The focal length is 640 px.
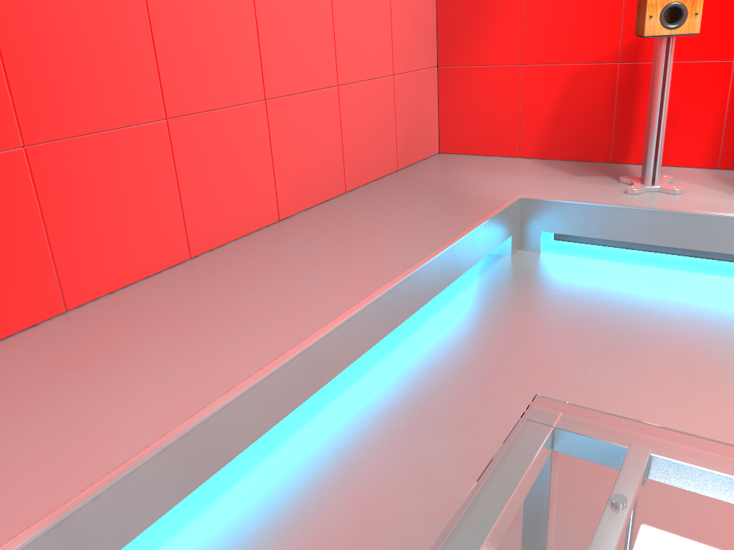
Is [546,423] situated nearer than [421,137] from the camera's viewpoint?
Yes

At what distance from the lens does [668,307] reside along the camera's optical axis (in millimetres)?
2273

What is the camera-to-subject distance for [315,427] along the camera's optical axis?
172cm

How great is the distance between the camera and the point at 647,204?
2602 millimetres

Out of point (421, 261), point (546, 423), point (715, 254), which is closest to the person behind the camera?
point (546, 423)

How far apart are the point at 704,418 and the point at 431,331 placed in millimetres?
880

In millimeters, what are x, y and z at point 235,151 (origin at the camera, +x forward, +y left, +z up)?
(2418, 500, 470)

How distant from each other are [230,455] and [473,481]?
56 centimetres

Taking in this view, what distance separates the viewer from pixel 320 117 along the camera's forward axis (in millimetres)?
2825

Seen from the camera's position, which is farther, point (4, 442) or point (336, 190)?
point (336, 190)

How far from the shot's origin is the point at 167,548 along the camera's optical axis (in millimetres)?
1347

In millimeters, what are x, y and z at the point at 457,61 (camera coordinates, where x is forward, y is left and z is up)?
(3590, -512, 1208)

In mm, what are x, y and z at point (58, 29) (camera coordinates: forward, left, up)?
(1773, 861, 685)

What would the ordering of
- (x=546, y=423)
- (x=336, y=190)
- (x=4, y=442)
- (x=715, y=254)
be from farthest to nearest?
(x=336, y=190), (x=715, y=254), (x=4, y=442), (x=546, y=423)

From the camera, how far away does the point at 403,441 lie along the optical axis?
1642 millimetres

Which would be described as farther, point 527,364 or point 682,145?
point 682,145

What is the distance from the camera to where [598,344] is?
206cm

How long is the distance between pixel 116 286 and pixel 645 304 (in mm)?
1840

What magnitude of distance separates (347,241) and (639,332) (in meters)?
1.07

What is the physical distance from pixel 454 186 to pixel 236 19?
1.27 m

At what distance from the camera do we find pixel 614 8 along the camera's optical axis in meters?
3.07

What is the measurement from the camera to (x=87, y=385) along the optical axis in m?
1.51

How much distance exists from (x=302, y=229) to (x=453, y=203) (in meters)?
0.69
